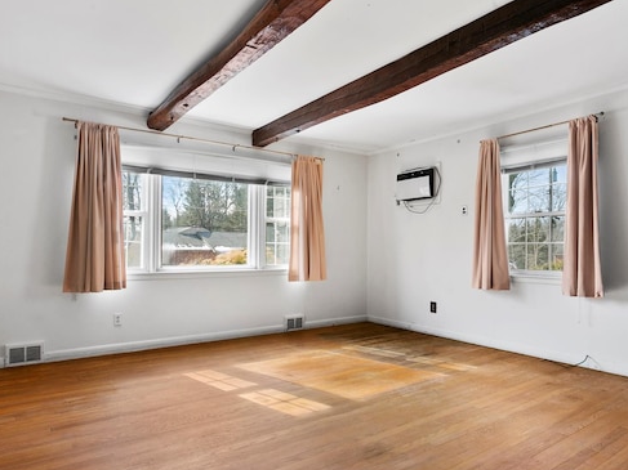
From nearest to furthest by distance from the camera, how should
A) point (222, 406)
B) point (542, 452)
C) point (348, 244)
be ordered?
point (542, 452) → point (222, 406) → point (348, 244)

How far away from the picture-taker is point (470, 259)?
15.9 feet

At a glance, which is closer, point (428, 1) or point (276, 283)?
point (428, 1)

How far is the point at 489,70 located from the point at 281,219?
9.58 feet

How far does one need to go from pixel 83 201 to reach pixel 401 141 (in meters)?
3.78

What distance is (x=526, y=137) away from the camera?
4.36 meters

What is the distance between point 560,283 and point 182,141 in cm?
410

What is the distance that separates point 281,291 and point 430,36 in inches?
134

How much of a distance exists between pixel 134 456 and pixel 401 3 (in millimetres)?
2845

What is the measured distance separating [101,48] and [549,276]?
4.34 metres

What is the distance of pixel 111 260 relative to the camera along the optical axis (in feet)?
13.0

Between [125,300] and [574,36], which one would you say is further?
[125,300]

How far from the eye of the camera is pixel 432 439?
238 cm

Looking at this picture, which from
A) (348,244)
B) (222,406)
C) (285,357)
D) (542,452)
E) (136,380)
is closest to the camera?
(542,452)

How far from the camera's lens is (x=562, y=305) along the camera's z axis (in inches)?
159

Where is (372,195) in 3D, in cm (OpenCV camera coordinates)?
(83, -57, 611)

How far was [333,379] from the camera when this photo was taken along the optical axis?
3458 millimetres

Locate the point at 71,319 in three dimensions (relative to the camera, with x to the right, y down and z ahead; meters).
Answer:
(-2.30, 0.81, 3.93)

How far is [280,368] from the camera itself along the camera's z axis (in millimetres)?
3718

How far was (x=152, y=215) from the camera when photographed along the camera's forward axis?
4444mm

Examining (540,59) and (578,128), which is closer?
(540,59)

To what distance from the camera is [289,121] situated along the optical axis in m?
4.46

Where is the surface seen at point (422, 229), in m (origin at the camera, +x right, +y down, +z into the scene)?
(1.36, -0.06, 5.40)
